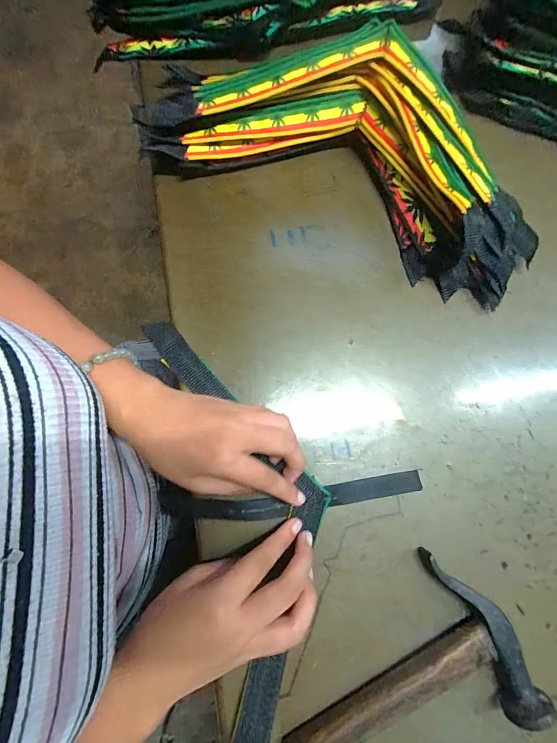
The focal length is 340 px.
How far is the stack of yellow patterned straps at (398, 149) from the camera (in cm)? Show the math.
Opposite edges: (167, 67), (538, 247)
Physical size ≈ 38.0 cm
Size in the image = √((538 − 167)² + (247 − 67)²) = 412 px
Depth = focal length × physical size ÷ size in the image = 340 × 38.0 ÷ 412 = 31.4 cm
